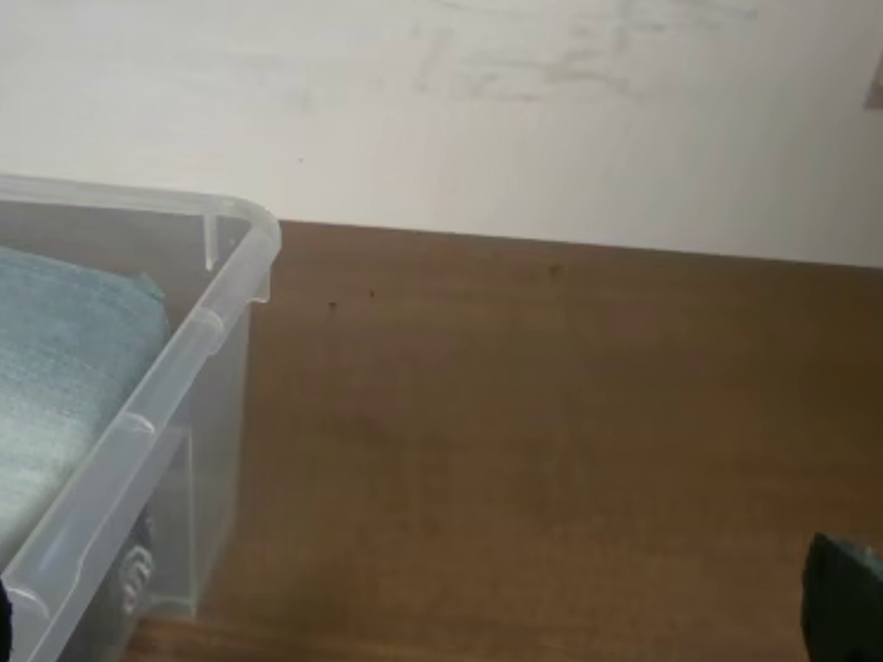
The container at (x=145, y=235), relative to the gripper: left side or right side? Left
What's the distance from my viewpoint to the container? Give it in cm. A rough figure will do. 31 centimeters
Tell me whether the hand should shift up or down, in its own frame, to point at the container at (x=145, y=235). Down
